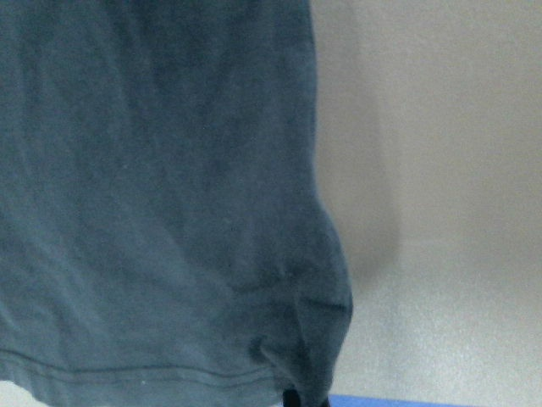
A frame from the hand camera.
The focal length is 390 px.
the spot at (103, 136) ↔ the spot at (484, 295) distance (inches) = 6
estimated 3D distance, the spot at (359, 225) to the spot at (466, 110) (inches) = 2
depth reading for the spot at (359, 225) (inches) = 5
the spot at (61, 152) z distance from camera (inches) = 6
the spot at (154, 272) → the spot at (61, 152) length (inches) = 2
